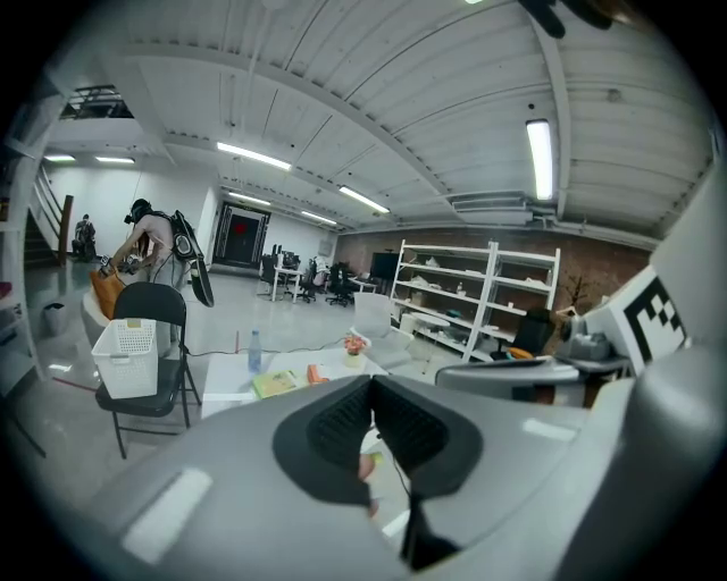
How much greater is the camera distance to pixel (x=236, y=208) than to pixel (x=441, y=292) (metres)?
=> 1.58 metres.
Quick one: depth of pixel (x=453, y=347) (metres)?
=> 2.78 metres.
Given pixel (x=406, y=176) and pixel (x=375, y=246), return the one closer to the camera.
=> Pixel (x=406, y=176).
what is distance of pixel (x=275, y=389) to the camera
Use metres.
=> 0.65 metres.
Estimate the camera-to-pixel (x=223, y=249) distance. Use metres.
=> 4.65 metres.
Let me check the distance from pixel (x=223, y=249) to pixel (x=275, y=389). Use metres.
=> 6.27 metres.
